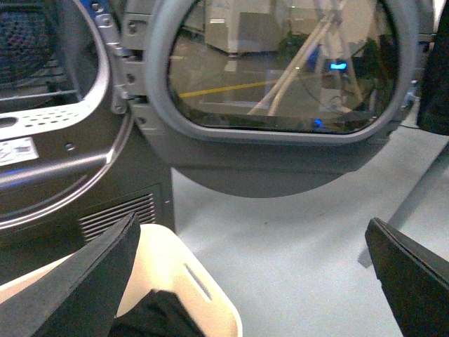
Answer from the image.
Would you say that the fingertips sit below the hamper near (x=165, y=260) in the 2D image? no
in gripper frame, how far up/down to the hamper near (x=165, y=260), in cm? 32.3 down
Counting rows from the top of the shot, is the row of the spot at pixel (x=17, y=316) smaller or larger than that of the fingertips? larger
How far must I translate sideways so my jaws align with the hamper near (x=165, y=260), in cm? 11.7 to the left
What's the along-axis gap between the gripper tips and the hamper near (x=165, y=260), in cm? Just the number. 28.0
